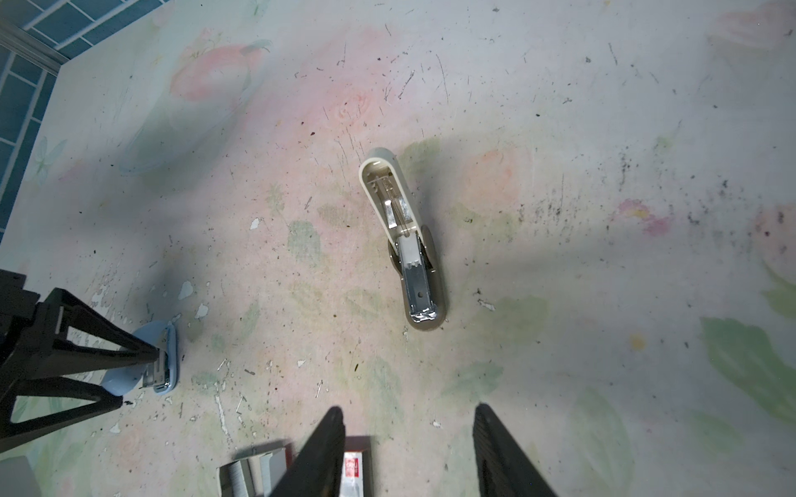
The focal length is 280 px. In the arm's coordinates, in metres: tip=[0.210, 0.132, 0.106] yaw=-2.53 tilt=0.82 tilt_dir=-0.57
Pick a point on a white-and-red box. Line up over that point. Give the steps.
White-and-red box: pixel (355, 471)
Going straight down, the gripper lands at: (458, 383)
Error right in the image ~ -0.065 m
Error up in the image ~ -0.050 m
Image right, in the arm's axes = (cos(yaw), sin(yaw)) = (cos(-2.53), sin(-2.53)) = (-0.819, -0.574)
Image up, in the arm's axes = (-sin(yaw), cos(yaw)) = (0.574, -0.819)
Move = error right * image right + error up * image up = -0.065 * (-0.819, -0.574) + (-0.050) * (0.574, -0.819) = (0.025, 0.078) m
Goal = tip + move = (0.210, 0.132) + (0.025, 0.078) = (0.235, 0.210) m
Distance to move = sqrt(0.025**2 + 0.078**2) = 0.082 m
Already lined up (within 0.02 m)? 0.082 >= 0.02, so no
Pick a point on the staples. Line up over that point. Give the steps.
Staples: pixel (234, 475)
Going straight down, the gripper lands at: (458, 383)
Error right in the image ~ -0.173 m
Error up in the image ~ -0.067 m
Image right, in the arm's axes = (cos(yaw), sin(yaw)) = (cos(-2.53), sin(-2.53)) = (-0.819, -0.574)
Image up, in the arm's axes = (-sin(yaw), cos(yaw)) = (0.574, -0.819)
Move = error right * image right + error up * image up = -0.173 * (-0.819, -0.574) + (-0.067) * (0.574, -0.819) = (0.103, 0.154) m
Goal = tip + move = (0.210, 0.132) + (0.103, 0.154) = (0.313, 0.286) m
Distance to move = sqrt(0.103**2 + 0.154**2) = 0.185 m
Already lined up (within 0.02 m)? 0.185 >= 0.02, so no
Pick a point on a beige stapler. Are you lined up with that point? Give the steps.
Beige stapler: pixel (404, 240)
Going straight down, the gripper lands at: (458, 383)
Error right in the image ~ -0.027 m
Error up in the image ~ 0.086 m
Image right, in the arm's axes = (cos(yaw), sin(yaw)) = (cos(-2.53), sin(-2.53)) = (-0.819, -0.574)
Image up, in the arm's axes = (-sin(yaw), cos(yaw)) = (0.574, -0.819)
Move = error right * image right + error up * image up = -0.027 * (-0.819, -0.574) + 0.086 * (0.574, -0.819) = (0.071, -0.055) m
Goal = tip + move = (0.210, 0.132) + (0.071, -0.055) = (0.281, 0.077) m
Distance to move = sqrt(0.071**2 + (-0.055)**2) = 0.090 m
Lined up (within 0.02 m)? 0.090 >= 0.02, so no
